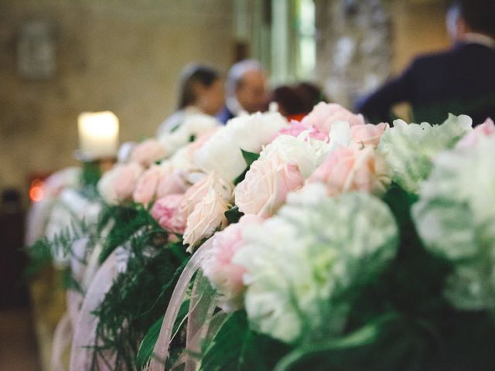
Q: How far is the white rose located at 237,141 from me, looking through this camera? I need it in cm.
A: 93.7 cm.
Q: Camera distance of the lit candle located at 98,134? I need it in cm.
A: 196.0 cm.
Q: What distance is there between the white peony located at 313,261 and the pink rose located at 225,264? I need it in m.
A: 0.083 m.
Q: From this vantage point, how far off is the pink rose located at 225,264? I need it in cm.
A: 71.9 cm.
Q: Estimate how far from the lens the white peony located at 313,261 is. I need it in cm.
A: 66.6 cm.
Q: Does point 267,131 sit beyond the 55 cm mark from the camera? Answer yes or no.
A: Yes.
